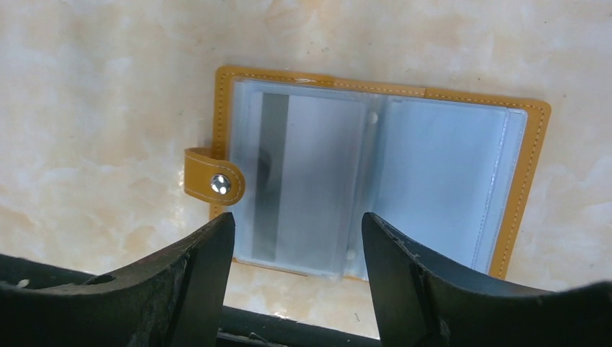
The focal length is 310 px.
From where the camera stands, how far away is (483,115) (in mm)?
144

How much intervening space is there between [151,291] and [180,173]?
0.113 m

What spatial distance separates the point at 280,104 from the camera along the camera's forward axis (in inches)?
6.09

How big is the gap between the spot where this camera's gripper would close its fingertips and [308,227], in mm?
18

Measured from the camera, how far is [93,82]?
0.541ft

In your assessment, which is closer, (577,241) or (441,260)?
(441,260)

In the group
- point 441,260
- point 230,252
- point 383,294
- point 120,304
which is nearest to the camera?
point 120,304

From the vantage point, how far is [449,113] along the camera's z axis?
0.473 ft

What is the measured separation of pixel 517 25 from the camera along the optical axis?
0.457 feet

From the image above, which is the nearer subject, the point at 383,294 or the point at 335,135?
the point at 383,294

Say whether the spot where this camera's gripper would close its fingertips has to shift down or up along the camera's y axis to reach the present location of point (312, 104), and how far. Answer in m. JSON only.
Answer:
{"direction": "up", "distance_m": 0.055}

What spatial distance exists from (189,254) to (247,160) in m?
0.077

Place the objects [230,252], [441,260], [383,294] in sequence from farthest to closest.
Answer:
[230,252] → [383,294] → [441,260]

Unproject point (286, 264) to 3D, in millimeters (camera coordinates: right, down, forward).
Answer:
(-11, 49, 173)

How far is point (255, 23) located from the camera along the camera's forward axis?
0.151 m

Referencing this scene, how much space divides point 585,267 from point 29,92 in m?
0.311

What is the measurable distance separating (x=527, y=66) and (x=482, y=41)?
0.024m

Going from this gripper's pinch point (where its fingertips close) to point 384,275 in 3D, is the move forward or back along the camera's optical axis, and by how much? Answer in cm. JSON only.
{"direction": "back", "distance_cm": 4.0}

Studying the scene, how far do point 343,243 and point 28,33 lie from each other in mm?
200

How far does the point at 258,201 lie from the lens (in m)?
0.166

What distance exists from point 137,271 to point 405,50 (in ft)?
0.459

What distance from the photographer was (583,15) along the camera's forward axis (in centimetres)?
13.6

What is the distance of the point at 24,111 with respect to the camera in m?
0.173

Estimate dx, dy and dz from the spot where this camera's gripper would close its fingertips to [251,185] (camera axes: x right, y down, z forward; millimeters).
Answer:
(-25, -15, 15)

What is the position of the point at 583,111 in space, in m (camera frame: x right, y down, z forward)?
(0.130, -0.030, 0.144)

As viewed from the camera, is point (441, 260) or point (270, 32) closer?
point (441, 260)

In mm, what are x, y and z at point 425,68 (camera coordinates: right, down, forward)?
(56, -51, 147)
